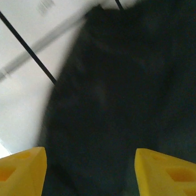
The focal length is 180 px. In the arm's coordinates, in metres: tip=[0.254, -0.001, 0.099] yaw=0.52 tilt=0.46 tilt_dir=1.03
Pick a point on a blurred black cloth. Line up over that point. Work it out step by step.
Blurred black cloth: pixel (124, 96)
Where the gripper would land: (53, 106)
Error right in the image ≈ 0.082 m
Error up in the image ≈ 0.003 m
Image right, in the arm's axes = (cos(yaw), sin(yaw)) = (cos(0.52), sin(0.52)) = (0.868, 0.497)
Image up, in the arm's axes = (-sin(yaw), cos(yaw)) = (-0.497, 0.868)
Move = error right · image right + error up · image up = 0.082 · (0.868, 0.497) + 0.003 · (-0.497, 0.868) = (0.070, 0.043) m
New position = tip + move = (0.254, -0.001) + (0.070, 0.043) = (0.324, 0.042) m
Length of the move = √(0.070² + 0.043²) = 0.082 m
Lined up already (within 0.02 m)? 0.082 ≥ 0.02, so no
